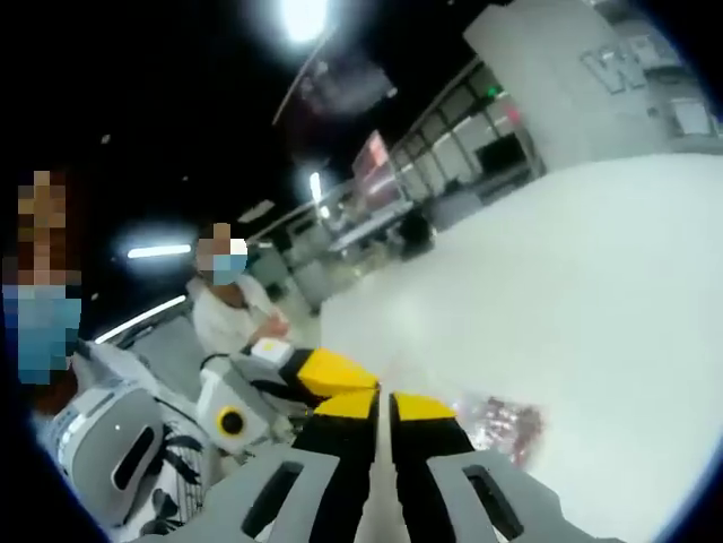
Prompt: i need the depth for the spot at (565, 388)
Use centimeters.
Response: approximately 12.1 cm

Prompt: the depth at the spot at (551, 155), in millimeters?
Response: approximately 2115 mm

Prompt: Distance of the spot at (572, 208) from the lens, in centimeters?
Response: approximately 38.9 cm

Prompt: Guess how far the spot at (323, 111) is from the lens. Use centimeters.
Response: approximately 65.3 cm

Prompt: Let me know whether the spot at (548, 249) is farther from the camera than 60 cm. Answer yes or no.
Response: no

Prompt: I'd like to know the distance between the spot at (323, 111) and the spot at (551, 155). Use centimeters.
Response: approximately 297.0 cm

